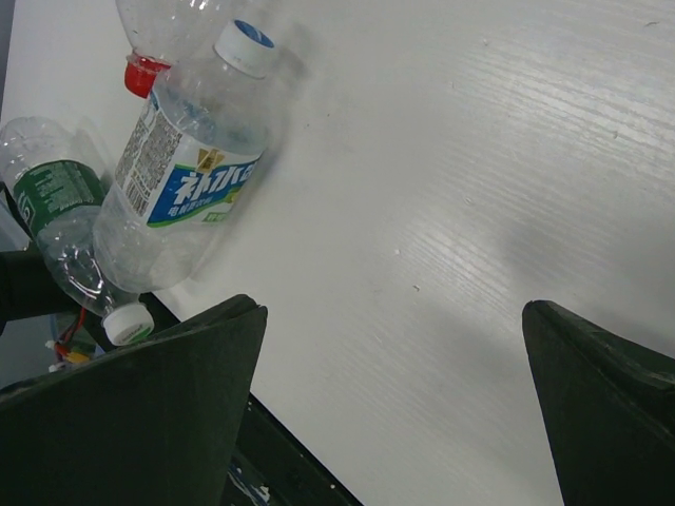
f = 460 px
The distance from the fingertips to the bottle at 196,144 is 170 mm.
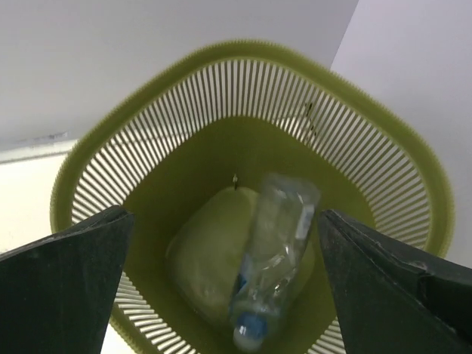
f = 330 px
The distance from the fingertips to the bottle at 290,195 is 276 mm.
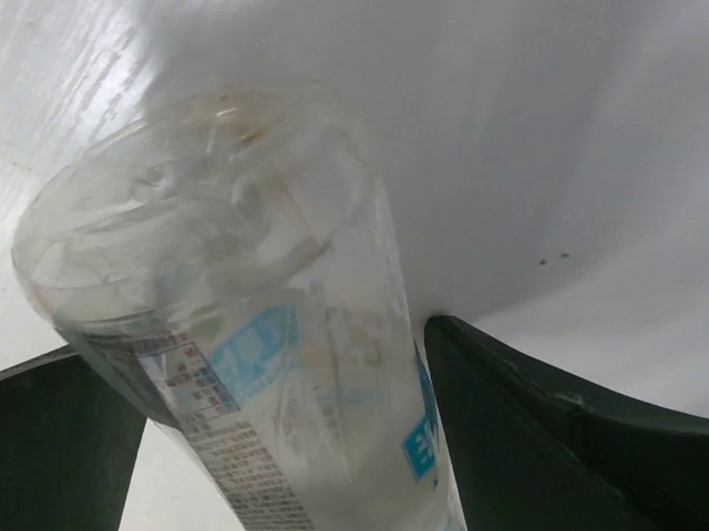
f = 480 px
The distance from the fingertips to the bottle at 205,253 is 47 mm.
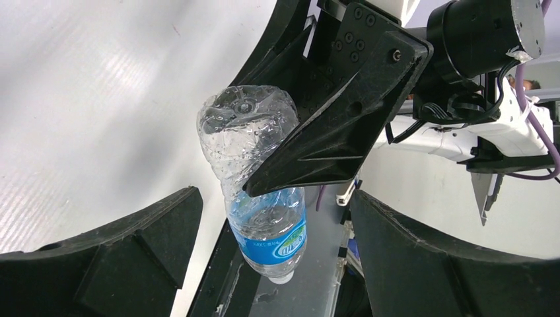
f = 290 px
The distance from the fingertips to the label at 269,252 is 96 mm.
